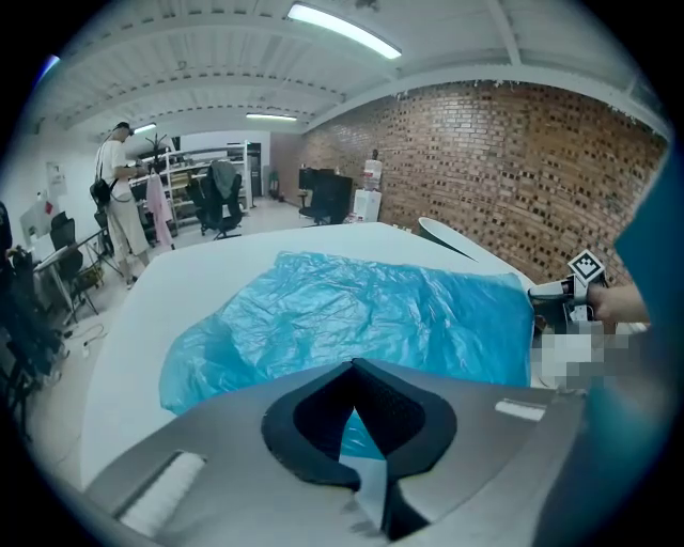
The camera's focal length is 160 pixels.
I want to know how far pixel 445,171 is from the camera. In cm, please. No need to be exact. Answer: 145
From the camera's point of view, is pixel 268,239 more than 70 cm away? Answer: No.
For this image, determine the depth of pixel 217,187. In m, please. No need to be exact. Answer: 1.37
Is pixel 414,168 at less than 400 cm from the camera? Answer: Yes.
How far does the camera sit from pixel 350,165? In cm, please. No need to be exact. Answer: 264
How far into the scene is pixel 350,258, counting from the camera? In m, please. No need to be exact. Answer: 0.35
